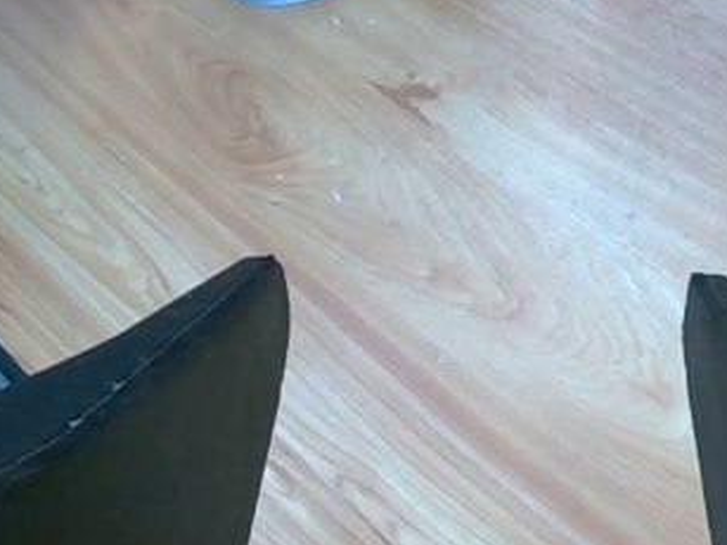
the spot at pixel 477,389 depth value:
304 millimetres.
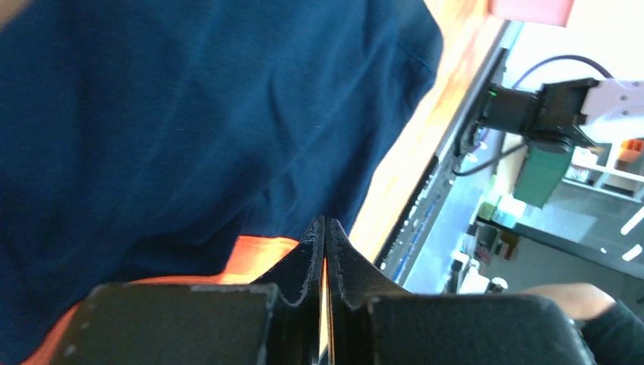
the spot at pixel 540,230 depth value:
4002 millimetres.
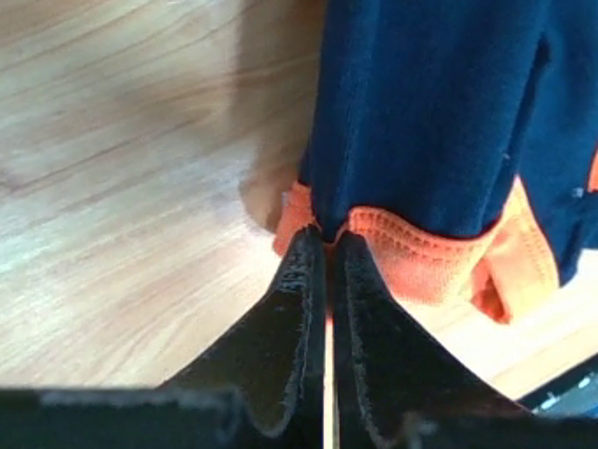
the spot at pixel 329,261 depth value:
128 millimetres.
